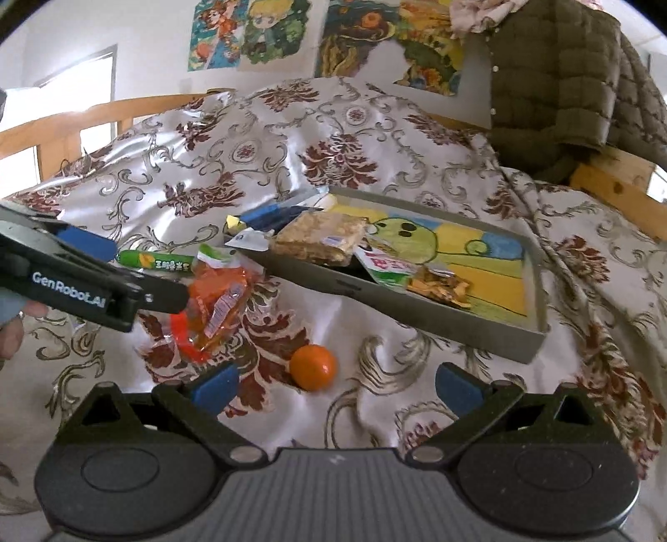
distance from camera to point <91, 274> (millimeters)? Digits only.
92
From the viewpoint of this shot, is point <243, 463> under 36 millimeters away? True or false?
False
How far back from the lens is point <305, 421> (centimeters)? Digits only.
19.5
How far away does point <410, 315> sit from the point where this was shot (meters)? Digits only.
0.260
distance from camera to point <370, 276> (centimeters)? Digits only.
28.3
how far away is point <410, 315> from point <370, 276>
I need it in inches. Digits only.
2.1
